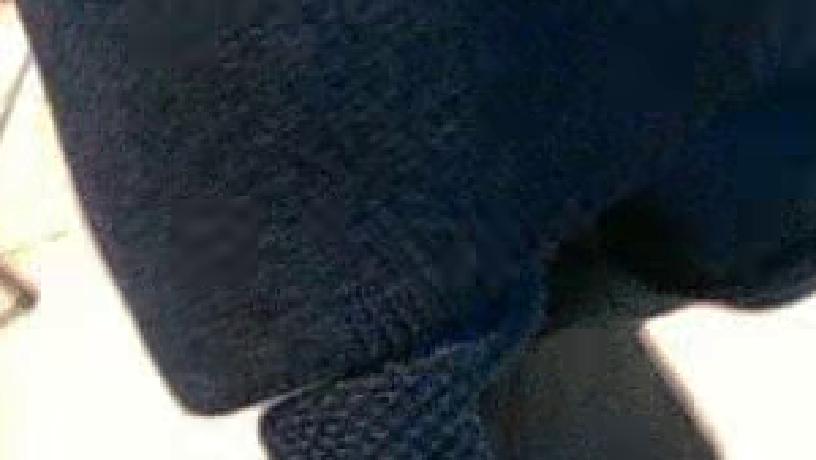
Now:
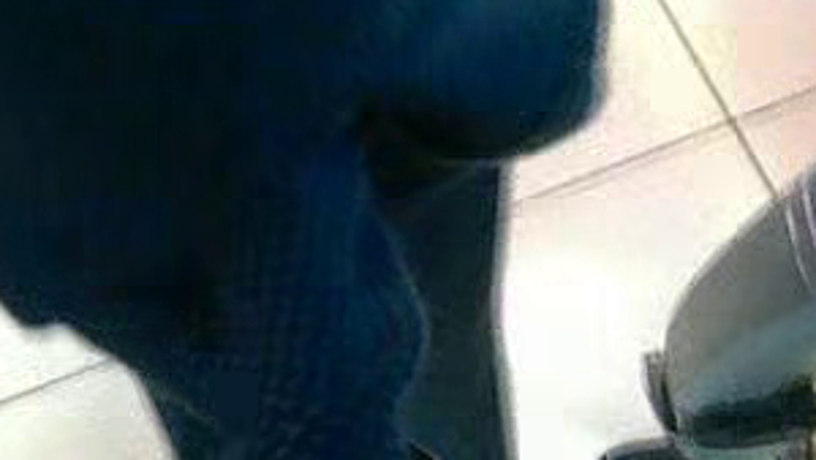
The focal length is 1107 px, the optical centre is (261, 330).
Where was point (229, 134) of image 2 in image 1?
moved
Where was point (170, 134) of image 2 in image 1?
moved
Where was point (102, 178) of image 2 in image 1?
moved
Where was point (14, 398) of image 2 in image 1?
hidden
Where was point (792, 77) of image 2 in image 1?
out of view
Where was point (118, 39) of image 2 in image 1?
moved
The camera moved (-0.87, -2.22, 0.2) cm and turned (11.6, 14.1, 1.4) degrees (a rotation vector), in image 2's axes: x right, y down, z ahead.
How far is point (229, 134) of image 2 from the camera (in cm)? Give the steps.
Same point in image 1: it moved, so can't triangulate
Depth ≈ 6.5 cm
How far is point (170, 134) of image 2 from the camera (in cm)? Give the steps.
Same point in image 1: it moved, so can't triangulate
Depth ≈ 6.5 cm
